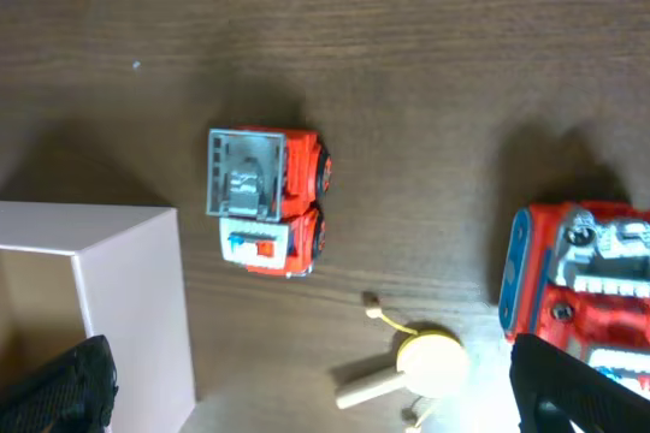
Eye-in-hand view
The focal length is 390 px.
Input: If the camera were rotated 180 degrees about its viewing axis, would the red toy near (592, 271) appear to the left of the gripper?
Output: yes
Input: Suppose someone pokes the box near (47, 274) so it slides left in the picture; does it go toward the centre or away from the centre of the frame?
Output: away from the centre
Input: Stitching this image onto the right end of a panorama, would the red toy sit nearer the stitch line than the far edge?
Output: no
